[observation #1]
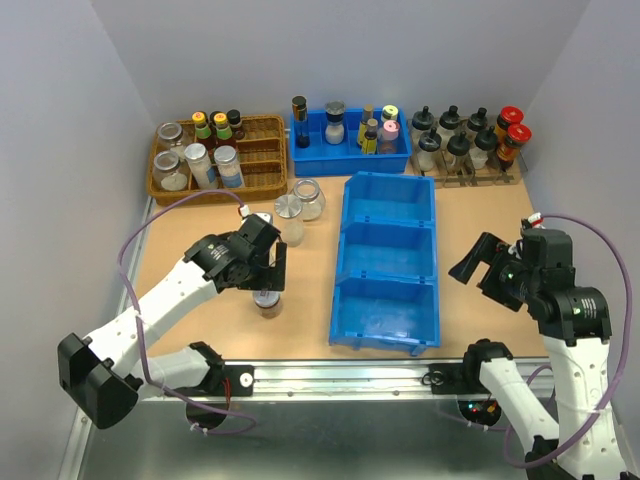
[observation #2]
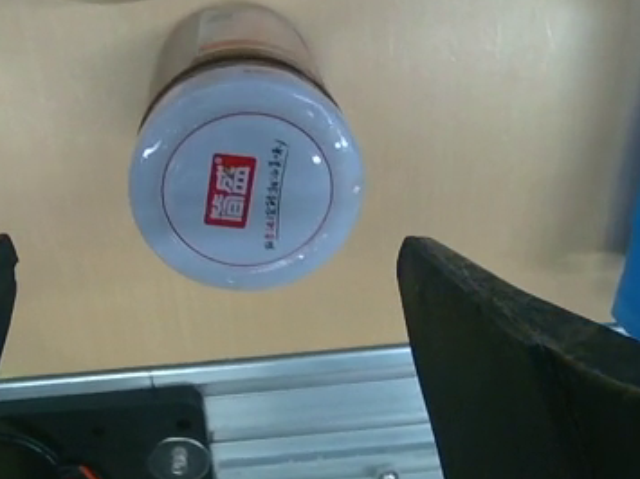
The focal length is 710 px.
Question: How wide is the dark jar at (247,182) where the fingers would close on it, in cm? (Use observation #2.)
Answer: 5.9 centimetres

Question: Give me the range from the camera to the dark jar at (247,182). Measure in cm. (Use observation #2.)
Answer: 18.5 centimetres

